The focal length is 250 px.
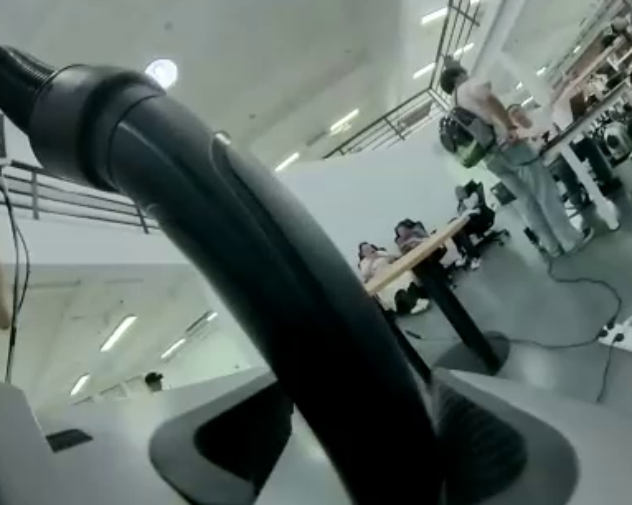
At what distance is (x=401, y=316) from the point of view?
3.192 metres

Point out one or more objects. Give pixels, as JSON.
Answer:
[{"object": "smooth black tube", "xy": [254, 253]}]

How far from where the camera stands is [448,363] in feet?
4.789

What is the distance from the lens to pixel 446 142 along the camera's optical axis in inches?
62.08

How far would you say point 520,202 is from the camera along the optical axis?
1519 mm

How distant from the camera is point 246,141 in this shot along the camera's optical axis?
22.406ft

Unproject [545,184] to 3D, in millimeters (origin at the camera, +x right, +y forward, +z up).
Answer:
(1632, 1300, 502)

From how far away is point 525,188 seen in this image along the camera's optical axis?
1.425m

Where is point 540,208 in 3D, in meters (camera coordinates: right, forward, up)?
(1.674, 1.403, 0.333)

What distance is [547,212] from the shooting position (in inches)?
52.40

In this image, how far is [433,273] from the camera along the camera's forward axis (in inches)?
45.27
